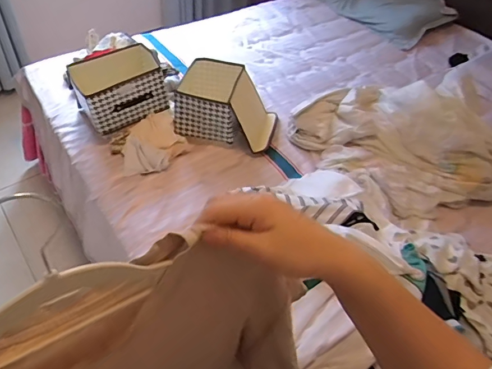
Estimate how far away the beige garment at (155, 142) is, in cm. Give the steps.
Edges: (123, 174), (186, 139)
Actual span: about 22.7 cm
Span in the image = sqrt((186 - 123)^2 + (174 - 139)^2) = 72 px
Focal length: about 420 px
Depth = focal length * actual span / span in the image = 420 * 22.7 / 72 = 132.4 cm
